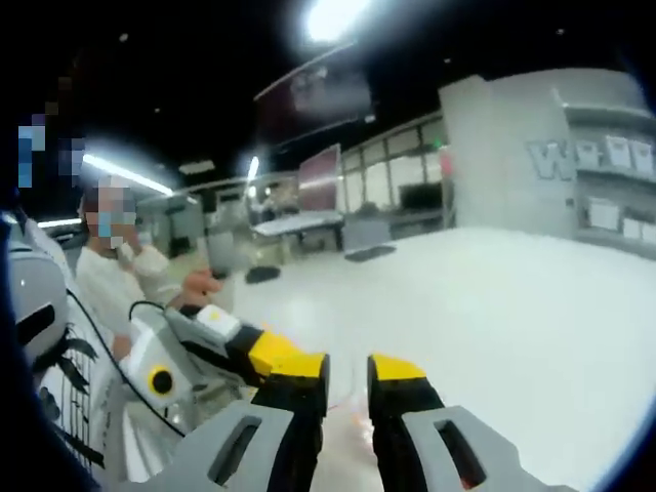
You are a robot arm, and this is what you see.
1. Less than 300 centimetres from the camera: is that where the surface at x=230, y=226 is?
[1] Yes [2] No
[2] No
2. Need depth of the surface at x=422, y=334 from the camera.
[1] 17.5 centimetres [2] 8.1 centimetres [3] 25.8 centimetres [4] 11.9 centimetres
[3] 25.8 centimetres
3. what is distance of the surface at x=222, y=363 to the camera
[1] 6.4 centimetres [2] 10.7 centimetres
[2] 10.7 centimetres
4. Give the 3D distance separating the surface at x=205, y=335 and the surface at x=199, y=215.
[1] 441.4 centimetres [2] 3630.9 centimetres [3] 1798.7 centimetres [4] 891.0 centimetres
[1] 441.4 centimetres
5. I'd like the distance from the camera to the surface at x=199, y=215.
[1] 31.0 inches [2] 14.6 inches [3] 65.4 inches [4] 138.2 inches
[4] 138.2 inches
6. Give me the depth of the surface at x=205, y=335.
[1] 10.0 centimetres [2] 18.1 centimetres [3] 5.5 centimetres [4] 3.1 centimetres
[1] 10.0 centimetres
